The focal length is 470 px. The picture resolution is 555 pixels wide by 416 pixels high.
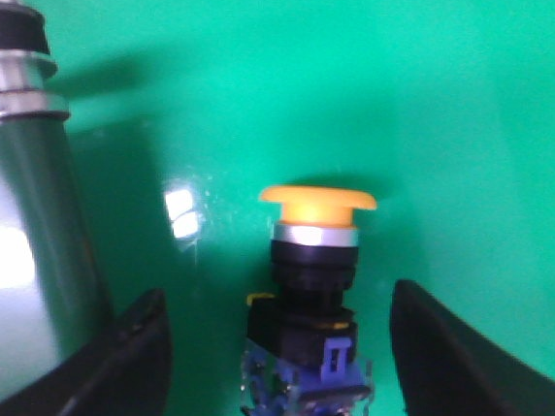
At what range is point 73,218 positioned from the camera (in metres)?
0.108

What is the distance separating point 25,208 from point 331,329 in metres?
0.075

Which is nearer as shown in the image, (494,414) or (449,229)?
(494,414)

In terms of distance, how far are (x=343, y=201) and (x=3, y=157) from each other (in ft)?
0.264

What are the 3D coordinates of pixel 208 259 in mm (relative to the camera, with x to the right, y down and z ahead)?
(-22, 17, 155)

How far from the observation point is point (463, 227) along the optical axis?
16.5 cm

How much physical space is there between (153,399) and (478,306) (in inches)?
4.50

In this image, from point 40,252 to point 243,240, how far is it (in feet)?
0.218

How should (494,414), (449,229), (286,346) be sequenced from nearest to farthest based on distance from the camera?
(494,414) → (286,346) → (449,229)

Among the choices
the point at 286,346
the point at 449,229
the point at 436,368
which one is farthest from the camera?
the point at 449,229

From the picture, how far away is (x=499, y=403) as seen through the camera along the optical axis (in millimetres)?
68

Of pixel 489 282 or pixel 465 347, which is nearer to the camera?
pixel 465 347

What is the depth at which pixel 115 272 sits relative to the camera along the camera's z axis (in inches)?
5.96

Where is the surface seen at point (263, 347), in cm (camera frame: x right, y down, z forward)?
(-0.4, 3.8, 13.0)

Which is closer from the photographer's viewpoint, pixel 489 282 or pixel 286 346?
pixel 286 346

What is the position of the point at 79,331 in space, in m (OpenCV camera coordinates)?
(-0.043, 0.027, 0.106)

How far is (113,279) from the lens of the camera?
0.494 ft

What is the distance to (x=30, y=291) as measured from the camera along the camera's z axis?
0.337 feet

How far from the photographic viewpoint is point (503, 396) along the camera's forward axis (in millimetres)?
70

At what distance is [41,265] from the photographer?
0.102 meters

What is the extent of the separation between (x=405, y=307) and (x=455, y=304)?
6.8 centimetres

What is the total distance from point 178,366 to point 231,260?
0.119 feet

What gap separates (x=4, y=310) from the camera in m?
0.102
